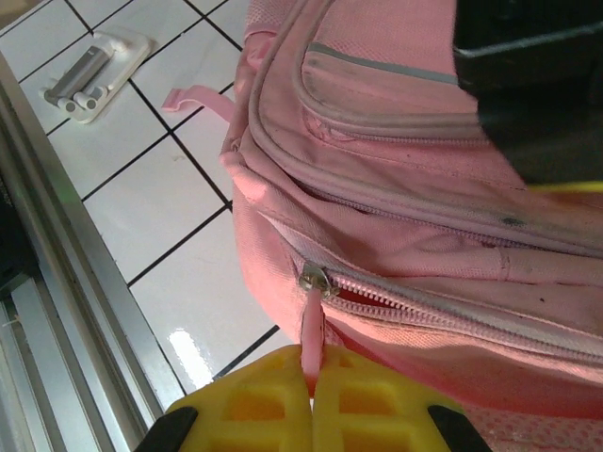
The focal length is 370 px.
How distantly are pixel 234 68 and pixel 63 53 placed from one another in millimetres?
217

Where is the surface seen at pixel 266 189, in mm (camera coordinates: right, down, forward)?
(-14, -16, 145)

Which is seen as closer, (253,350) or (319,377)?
(319,377)

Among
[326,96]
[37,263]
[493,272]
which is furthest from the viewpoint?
[37,263]

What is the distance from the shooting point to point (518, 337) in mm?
112

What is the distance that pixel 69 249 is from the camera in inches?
12.14

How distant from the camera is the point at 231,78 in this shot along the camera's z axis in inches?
13.34

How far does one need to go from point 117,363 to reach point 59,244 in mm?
123

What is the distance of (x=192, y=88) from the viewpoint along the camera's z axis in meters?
0.345

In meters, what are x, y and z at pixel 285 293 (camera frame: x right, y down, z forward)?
(-0.006, 0.024, 0.142)

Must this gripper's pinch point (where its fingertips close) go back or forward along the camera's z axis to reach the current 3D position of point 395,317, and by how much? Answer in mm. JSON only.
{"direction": "forward", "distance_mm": 26}

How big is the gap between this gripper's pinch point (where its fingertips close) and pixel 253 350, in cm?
16.0

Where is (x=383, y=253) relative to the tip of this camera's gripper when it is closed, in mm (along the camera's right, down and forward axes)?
(28, -26, 41)

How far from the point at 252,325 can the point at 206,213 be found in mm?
97

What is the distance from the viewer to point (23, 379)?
27.2cm

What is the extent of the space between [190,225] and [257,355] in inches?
4.47

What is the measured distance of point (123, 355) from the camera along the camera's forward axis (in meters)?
0.261

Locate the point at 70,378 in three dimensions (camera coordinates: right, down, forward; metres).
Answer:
(-0.165, 0.106, 0.263)

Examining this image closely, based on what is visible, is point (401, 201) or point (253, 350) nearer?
point (401, 201)

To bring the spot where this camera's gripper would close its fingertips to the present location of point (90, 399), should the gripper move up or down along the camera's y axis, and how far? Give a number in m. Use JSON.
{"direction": "down", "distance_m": 0.082}

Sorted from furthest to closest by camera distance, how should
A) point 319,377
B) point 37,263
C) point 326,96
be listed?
point 37,263
point 326,96
point 319,377

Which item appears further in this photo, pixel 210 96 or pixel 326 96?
pixel 210 96

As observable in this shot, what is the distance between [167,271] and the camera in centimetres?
27.9

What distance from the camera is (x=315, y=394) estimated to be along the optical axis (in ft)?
0.222

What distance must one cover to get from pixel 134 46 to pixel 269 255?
1.083 ft

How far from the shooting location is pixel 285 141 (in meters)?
0.159

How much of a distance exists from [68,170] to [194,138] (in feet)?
0.416
